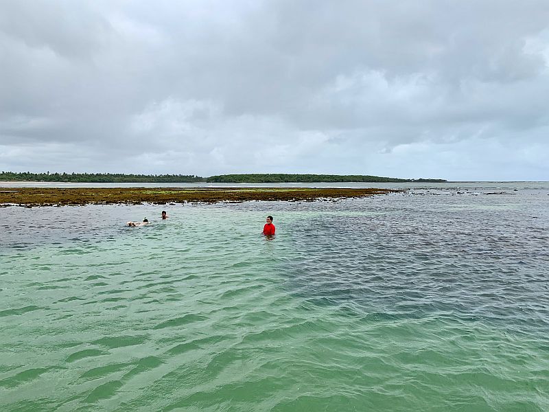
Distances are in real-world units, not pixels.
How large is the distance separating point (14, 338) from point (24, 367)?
1.98m

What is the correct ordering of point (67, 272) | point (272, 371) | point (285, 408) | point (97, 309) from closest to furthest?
point (285, 408) < point (272, 371) < point (97, 309) < point (67, 272)

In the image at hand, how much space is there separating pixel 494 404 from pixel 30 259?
2085cm

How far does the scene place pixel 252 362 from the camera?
7.62 metres

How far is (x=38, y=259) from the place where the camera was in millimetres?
17797

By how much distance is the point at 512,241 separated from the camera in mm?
25328

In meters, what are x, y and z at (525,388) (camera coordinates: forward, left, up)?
(6.88, -5.23, -3.81)

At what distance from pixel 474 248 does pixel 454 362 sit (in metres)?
17.2

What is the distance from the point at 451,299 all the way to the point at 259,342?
25.3 feet

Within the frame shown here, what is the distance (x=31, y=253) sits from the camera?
19.4 meters

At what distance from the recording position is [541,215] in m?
45.0

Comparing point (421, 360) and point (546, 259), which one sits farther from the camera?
point (546, 259)

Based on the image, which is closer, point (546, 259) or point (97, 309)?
point (97, 309)

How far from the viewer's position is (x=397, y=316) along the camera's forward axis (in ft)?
34.4

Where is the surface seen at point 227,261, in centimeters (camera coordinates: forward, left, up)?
(1778, 254, -302)

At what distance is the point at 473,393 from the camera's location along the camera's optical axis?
6691mm

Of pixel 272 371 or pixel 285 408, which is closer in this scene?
pixel 285 408

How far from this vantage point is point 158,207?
54.6 m

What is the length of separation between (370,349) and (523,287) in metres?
9.58

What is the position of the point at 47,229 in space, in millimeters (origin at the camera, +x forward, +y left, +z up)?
(28828, 19890, -2010)

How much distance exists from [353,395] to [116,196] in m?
77.9

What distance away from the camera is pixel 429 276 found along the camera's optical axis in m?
15.3

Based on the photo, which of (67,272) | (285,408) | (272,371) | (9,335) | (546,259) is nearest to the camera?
(285,408)
